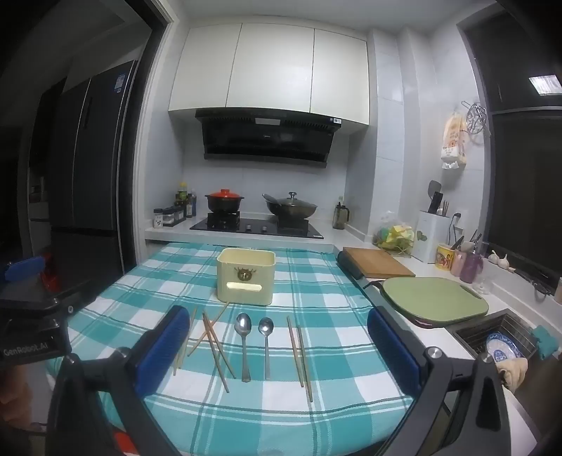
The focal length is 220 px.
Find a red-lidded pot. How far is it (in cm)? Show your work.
Pixel: (221, 201)
Edge pixels: (207, 199), (240, 201)
Span in pixels = sqrt((240 - 207)^2 + (201 - 199)^2) = 33 px
Actual span ≈ 20.4 cm
Depth = focal length * actual span / span in pixels = 220 * 20.4 / 33 = 136.0 cm
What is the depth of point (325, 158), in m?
1.421
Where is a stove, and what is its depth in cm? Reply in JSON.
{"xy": [225, 222], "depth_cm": 127.7}
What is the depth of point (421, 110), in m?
0.823
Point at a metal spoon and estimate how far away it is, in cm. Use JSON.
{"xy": [242, 325], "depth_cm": 47.5}
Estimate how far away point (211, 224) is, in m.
1.244
